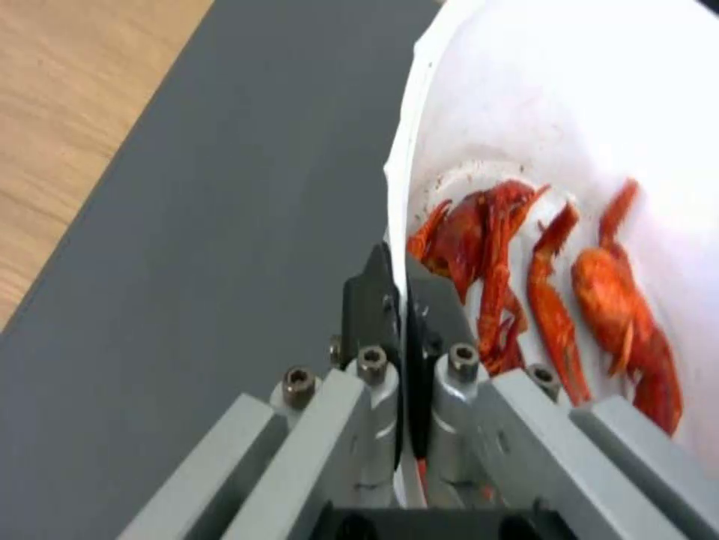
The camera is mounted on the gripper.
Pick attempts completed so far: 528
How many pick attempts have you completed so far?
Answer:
I have completed 528 pick attempts so far.
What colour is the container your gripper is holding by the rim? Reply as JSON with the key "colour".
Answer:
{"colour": "white"}
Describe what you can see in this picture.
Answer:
A gripper is pinching the rim of a round container with several crustacean-like pieces inside, above a flat mat on a wooden surface.
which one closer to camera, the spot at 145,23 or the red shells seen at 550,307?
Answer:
red shells seen at 550,307
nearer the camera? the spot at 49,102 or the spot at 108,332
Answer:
spot at 108,332
